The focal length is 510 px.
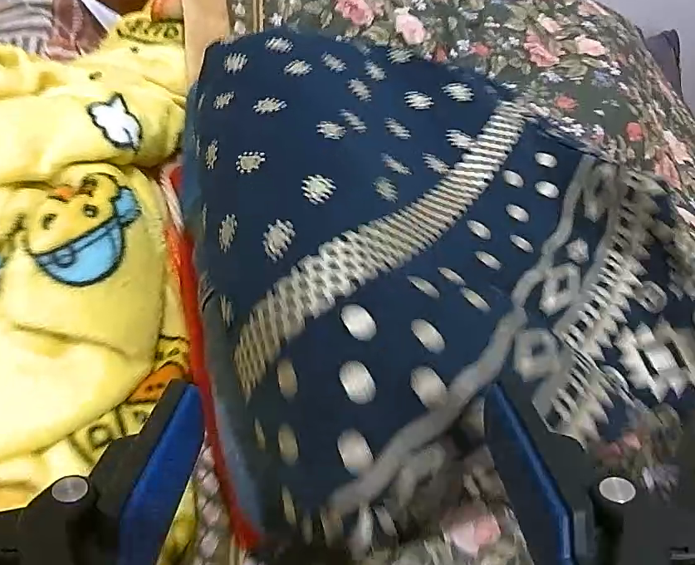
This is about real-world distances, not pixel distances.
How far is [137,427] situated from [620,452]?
271 mm

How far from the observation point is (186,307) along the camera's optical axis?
0.973ft

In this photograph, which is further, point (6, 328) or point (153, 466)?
point (6, 328)

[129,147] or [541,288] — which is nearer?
[541,288]

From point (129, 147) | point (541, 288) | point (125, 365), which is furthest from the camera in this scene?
point (129, 147)

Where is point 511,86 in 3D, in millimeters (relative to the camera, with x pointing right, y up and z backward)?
(179, 211, -505)

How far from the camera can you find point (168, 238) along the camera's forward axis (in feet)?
1.013

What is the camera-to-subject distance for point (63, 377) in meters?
0.229

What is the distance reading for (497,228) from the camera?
0.195 meters

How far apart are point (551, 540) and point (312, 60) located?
0.191 meters

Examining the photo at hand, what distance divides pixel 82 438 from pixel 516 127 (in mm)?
262

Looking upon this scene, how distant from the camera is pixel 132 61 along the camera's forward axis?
0.354 meters

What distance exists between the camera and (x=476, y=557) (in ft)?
0.785

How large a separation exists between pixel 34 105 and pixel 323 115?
0.748 ft

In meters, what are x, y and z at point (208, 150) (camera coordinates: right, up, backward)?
(-0.052, 0.049, -0.181)

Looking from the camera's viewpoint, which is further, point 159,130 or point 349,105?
point 159,130

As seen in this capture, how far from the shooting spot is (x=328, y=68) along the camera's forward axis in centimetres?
19.9

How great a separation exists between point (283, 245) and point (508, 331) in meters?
0.070

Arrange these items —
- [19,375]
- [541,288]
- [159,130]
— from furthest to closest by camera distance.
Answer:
[159,130], [19,375], [541,288]

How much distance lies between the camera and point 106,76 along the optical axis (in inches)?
13.39

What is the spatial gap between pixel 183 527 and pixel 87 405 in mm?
82

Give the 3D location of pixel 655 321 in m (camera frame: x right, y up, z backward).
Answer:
(0.124, -0.017, -0.178)

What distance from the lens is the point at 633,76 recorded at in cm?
52.6
